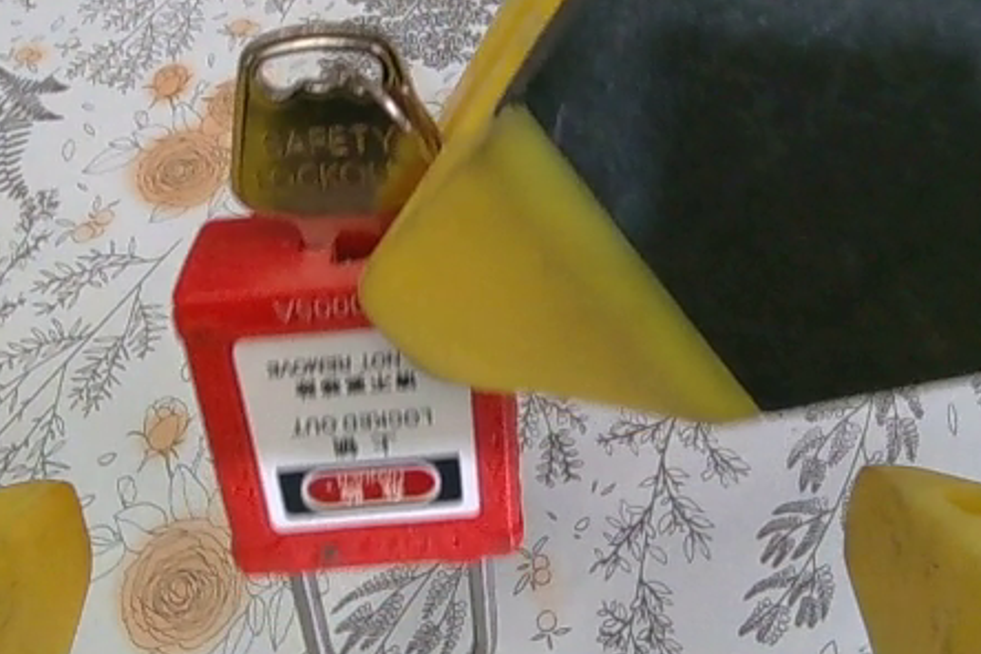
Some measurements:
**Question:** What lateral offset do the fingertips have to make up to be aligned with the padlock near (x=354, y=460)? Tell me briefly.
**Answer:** Just about 0.5 in left.

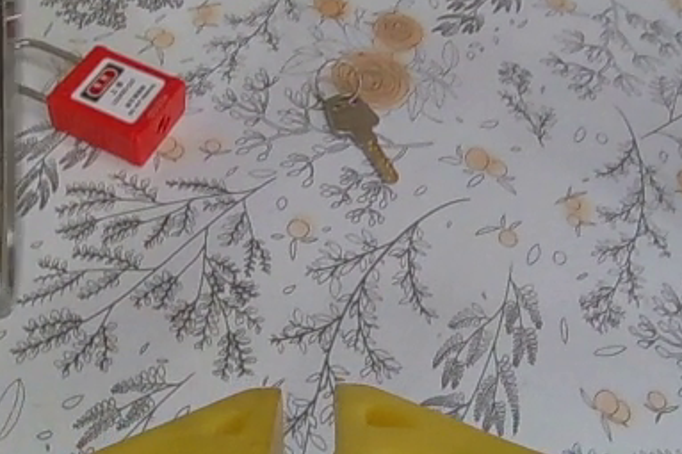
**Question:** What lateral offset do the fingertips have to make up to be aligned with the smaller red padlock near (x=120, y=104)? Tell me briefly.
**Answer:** Just about 2.9 in left.

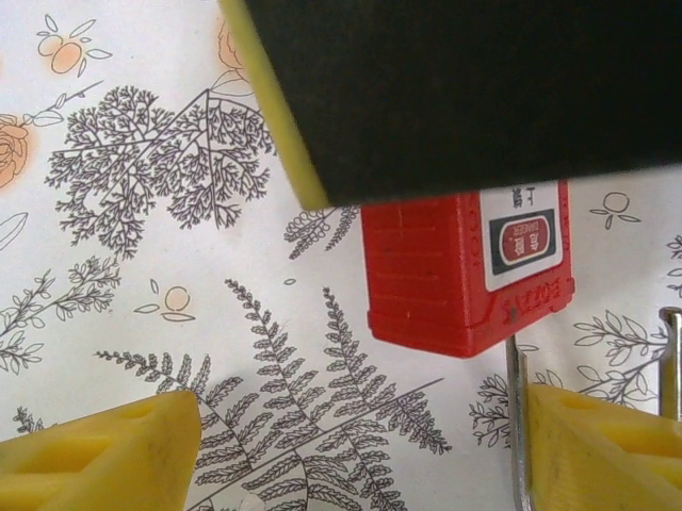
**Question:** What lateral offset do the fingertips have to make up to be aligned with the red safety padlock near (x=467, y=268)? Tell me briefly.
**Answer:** Just about 0.6 in right.

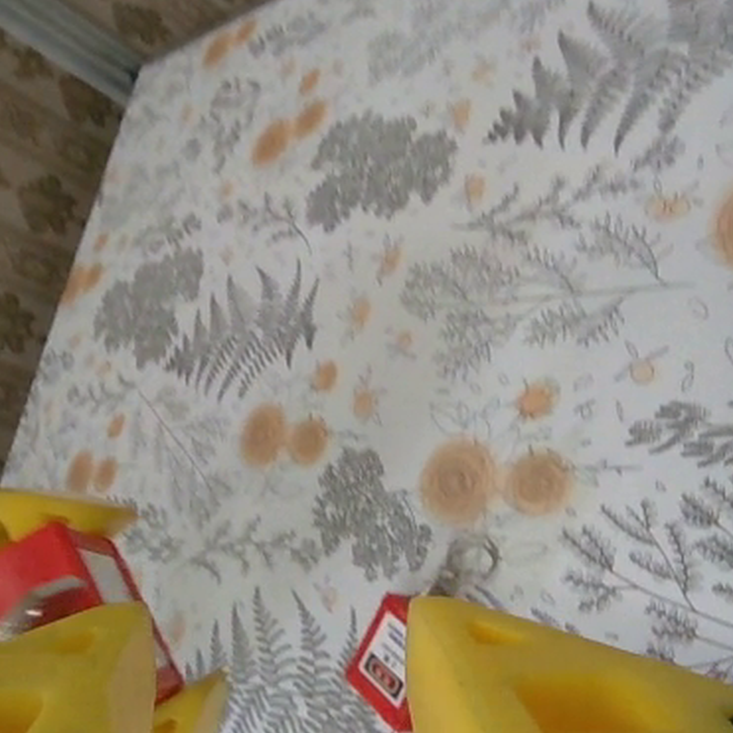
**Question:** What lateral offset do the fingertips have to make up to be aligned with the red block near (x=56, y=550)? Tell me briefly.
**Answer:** Just about 1.6 in left.

